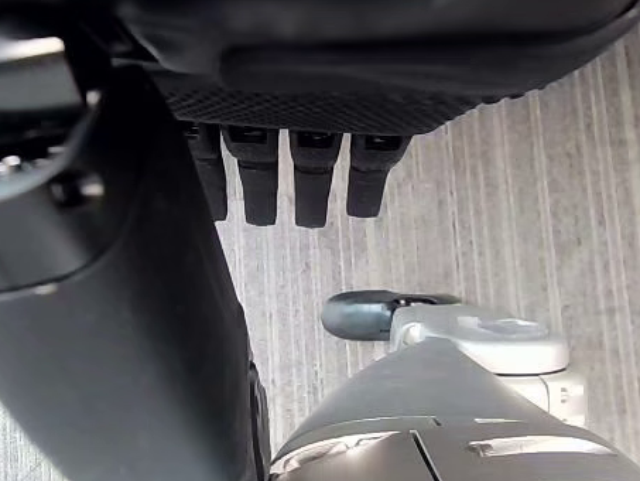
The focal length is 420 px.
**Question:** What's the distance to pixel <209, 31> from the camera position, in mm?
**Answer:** 50 millimetres

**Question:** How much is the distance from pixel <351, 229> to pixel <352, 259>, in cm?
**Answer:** 4.2 centimetres

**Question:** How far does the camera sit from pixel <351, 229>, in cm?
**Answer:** 59.8 centimetres

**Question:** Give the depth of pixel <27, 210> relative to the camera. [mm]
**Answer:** 36 millimetres

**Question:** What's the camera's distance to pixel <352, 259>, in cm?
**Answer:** 59.5 centimetres

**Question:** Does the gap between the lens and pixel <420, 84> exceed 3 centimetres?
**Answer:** Yes

